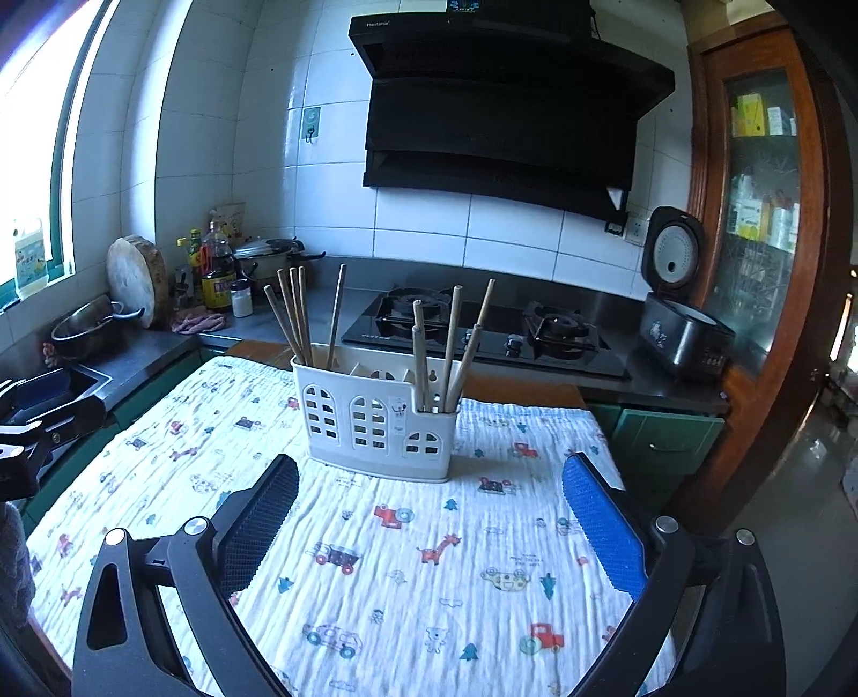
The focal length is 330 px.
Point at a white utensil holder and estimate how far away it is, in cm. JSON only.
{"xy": [364, 424], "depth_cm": 36.8}
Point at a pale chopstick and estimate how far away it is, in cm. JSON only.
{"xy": [341, 281], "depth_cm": 37.5}
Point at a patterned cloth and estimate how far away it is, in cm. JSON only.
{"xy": [472, 584], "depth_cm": 27.3}
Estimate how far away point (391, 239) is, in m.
1.132
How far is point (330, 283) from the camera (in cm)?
120.0
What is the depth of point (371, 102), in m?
0.815
